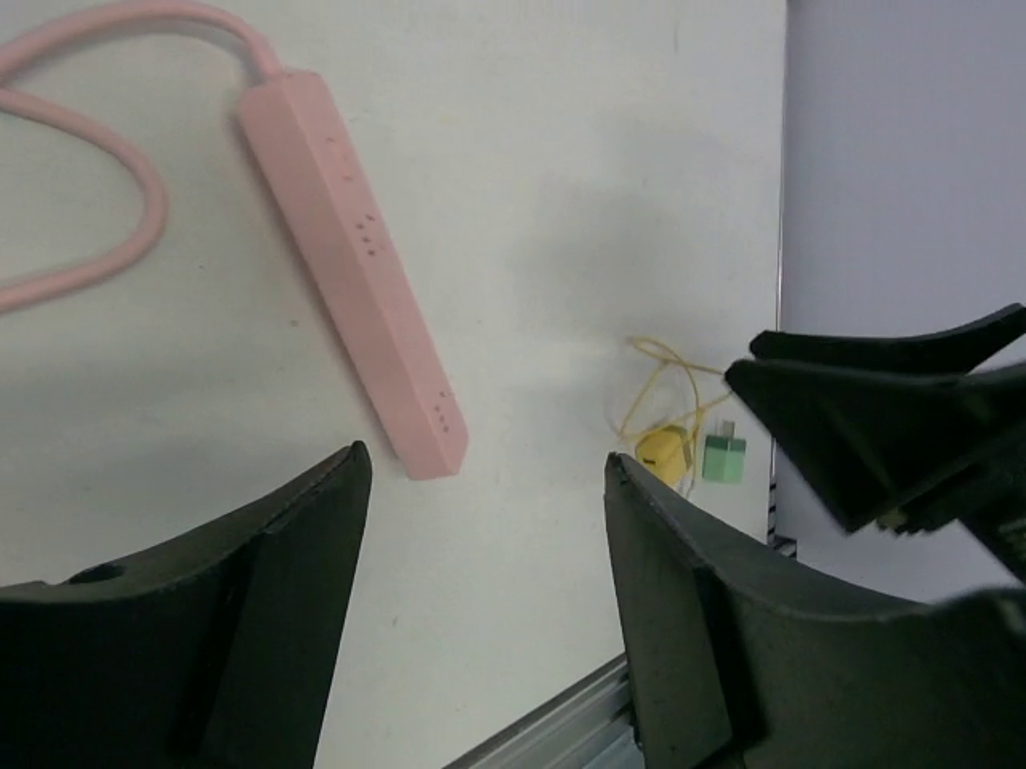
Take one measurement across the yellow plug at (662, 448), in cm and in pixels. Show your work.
Physical size ≈ 4.8 cm
Edges: (647, 435), (688, 469)
Size in the image = √((688 - 647)² + (469 - 435)²) = 53 px
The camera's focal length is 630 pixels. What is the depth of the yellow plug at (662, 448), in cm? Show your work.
Distance from the camera = focal length · physical size / size in the image = 630 · 4.8 / 53 = 57.1 cm
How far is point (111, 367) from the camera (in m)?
0.247
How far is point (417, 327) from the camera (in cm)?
33.0
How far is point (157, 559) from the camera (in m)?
0.081
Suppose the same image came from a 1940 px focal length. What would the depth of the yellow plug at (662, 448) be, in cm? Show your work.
Distance from the camera = focal length · physical size / size in the image = 1940 · 4.8 / 53 = 175.7 cm
